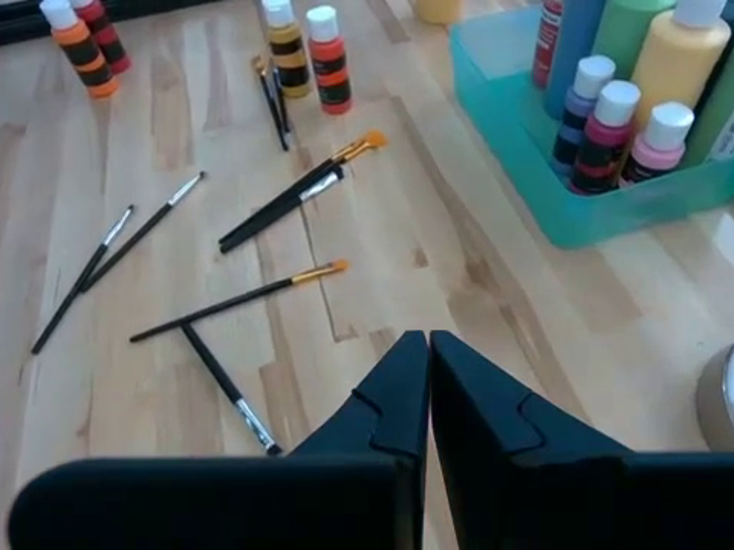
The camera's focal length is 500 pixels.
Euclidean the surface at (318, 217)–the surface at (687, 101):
291 mm
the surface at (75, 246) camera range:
440 mm
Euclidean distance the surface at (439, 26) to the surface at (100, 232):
442 mm
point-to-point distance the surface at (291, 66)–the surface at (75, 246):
265 mm
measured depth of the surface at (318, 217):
431 mm
